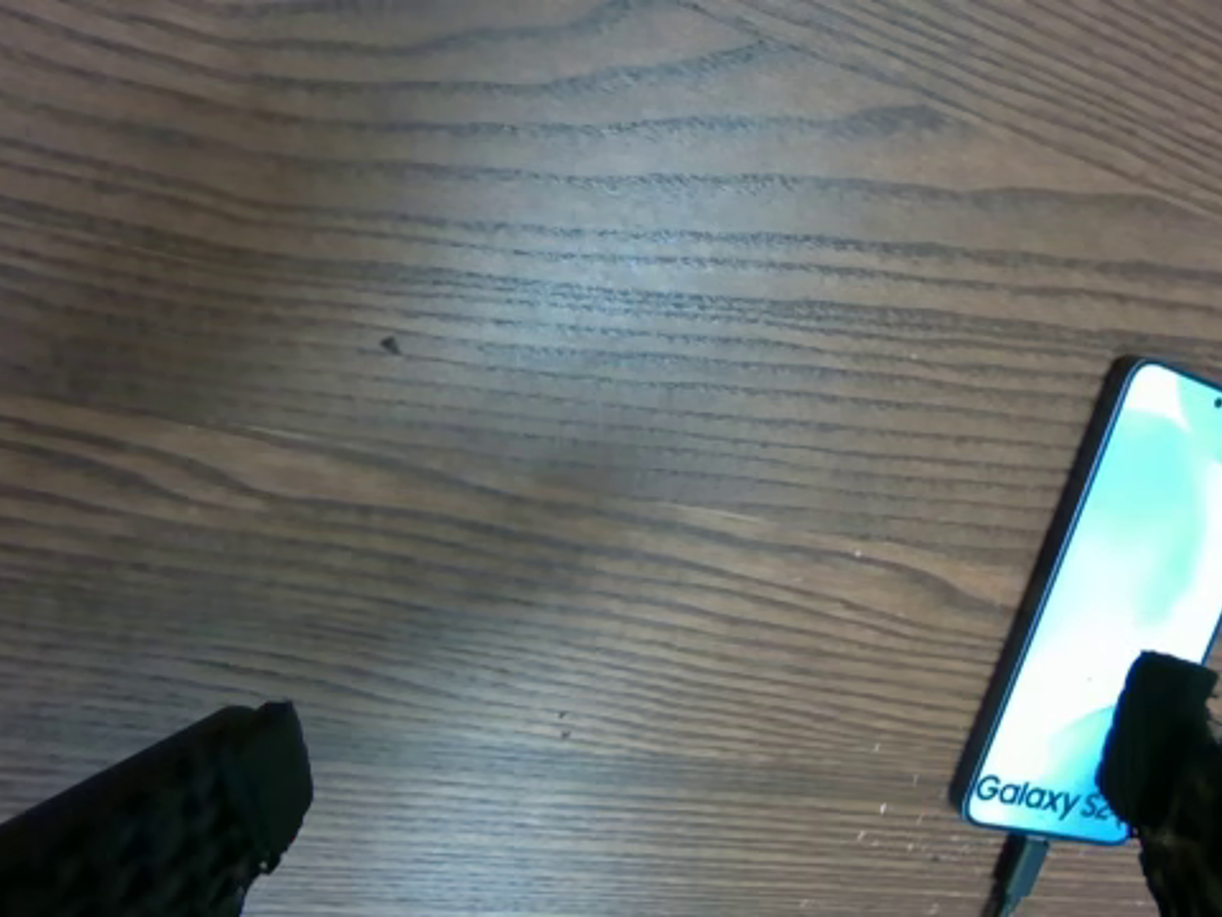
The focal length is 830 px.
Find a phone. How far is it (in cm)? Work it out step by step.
Position in the image: (1182, 454)
Edge pixels: (1034, 830), (1212, 383)
Span in the image = sqrt((1212 - 1034)**2 + (830 - 383)**2) = 481 px
Actual span ~ 15.4 cm
Depth = focal length * actual span / span in the image = 830 * 15.4 / 481 = 26.6 cm
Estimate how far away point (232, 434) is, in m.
0.19
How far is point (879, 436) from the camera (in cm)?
23.3
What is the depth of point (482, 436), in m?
0.20
